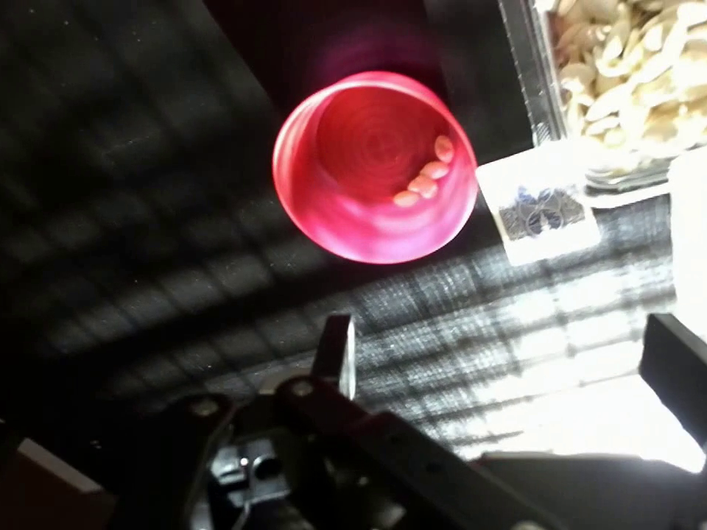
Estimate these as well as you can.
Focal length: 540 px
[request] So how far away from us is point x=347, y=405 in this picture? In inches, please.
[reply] 4.3 inches.
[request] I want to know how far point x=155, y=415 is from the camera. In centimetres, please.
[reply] 62.1 centimetres.
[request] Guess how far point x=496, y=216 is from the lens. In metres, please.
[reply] 0.380 metres.
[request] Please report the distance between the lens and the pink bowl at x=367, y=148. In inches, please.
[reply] 14.2 inches.
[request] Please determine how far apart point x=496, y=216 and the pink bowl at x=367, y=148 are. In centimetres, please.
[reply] 10.4 centimetres.
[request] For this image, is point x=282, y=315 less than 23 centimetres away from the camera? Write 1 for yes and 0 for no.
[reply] 0
